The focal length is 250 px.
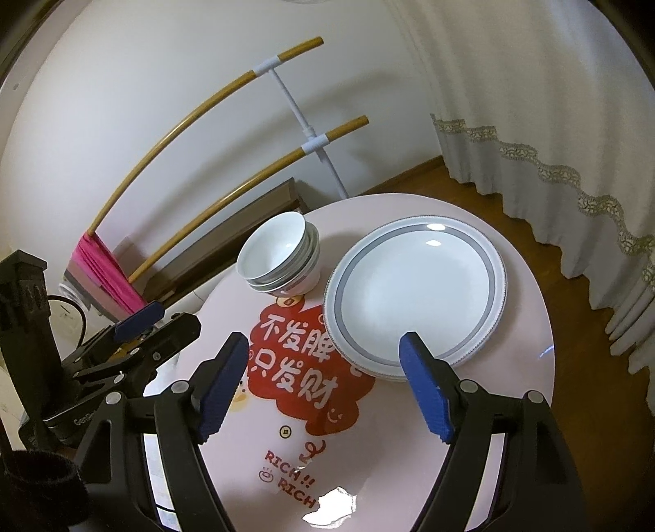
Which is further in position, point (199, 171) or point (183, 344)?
point (199, 171)

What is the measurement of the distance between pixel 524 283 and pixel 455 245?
0.306ft

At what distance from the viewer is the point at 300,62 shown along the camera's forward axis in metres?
1.01

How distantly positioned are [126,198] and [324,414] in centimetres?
179.0

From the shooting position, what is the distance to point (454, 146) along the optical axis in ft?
3.52

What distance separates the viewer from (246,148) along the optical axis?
50.44 inches

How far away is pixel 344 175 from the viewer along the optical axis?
1.51 m

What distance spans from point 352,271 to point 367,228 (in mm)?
112

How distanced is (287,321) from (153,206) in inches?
61.24

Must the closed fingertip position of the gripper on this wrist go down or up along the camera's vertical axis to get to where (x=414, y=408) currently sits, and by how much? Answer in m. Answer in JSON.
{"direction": "down", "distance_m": 0.092}

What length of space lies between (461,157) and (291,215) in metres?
1.21

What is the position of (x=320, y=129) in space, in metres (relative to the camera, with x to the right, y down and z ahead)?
(-0.012, -0.805, 1.292)

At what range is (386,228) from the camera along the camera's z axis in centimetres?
30.6

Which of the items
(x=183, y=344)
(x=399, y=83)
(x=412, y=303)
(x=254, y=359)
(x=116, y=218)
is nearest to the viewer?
(x=183, y=344)

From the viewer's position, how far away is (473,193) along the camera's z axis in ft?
3.86

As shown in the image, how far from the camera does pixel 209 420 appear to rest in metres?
0.07

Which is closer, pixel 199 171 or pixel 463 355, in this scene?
pixel 463 355

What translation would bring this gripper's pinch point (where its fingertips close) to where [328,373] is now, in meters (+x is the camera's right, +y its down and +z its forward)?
(0.005, 0.079, 0.134)

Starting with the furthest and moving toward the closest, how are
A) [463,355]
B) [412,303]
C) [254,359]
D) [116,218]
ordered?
[116,218], [254,359], [412,303], [463,355]

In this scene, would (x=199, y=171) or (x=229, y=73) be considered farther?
(x=199, y=171)

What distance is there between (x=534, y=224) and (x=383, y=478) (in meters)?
1.12

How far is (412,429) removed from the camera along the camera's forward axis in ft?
0.61

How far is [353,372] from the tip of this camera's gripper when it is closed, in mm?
146

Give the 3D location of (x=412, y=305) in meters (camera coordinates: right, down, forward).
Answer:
(0.095, 0.039, 0.254)

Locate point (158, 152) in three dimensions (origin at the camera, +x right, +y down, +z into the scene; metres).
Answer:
(-0.790, -0.565, 0.931)

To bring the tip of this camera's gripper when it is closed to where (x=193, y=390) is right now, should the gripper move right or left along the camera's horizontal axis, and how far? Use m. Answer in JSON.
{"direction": "left", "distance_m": 0.045}

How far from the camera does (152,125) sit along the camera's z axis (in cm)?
103.3
